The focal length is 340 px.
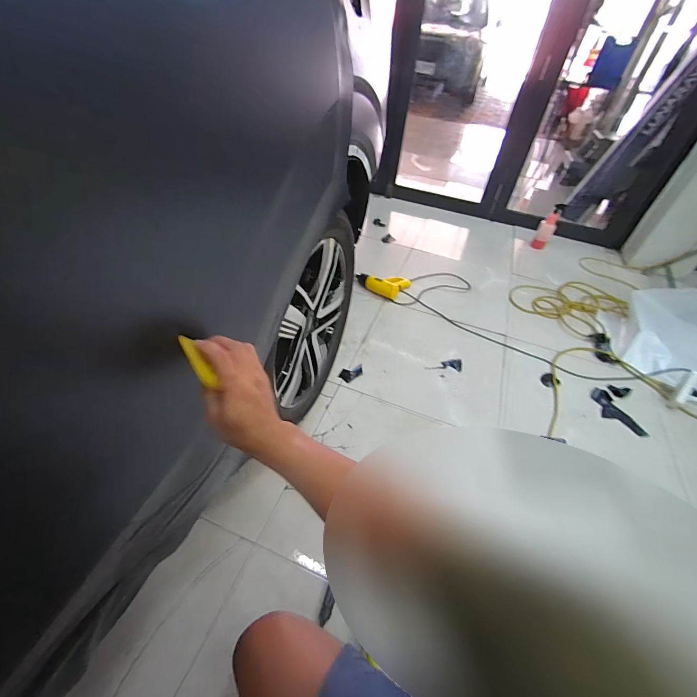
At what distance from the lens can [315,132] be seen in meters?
0.49

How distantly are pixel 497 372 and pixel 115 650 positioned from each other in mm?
1439

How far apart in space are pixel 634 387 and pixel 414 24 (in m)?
2.40

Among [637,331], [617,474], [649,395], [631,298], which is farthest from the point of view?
[631,298]

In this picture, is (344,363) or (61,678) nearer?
(61,678)

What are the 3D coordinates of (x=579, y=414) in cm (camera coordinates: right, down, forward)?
(88.1, 25.1, 130.5)

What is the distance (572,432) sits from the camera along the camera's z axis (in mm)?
1279

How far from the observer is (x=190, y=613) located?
82.6 centimetres

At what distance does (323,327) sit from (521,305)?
1181 mm

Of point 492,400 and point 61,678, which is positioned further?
point 492,400

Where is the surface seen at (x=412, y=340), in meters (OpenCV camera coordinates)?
(0.289, -0.038, 1.542)

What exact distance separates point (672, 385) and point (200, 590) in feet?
6.05

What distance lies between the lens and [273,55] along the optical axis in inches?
15.96

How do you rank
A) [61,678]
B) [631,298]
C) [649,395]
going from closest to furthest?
[61,678] → [649,395] → [631,298]

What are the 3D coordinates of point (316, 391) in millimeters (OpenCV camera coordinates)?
(-118, 159, 1242)

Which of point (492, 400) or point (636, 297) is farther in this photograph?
point (636, 297)

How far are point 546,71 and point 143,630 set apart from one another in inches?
111.50

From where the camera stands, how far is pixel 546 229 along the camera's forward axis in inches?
87.32

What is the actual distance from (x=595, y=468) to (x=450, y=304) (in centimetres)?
100.5

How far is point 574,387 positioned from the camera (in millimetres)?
1397

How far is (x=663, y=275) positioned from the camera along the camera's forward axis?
80.04 inches

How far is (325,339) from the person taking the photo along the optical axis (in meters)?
1.20

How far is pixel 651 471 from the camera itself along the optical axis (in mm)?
1173
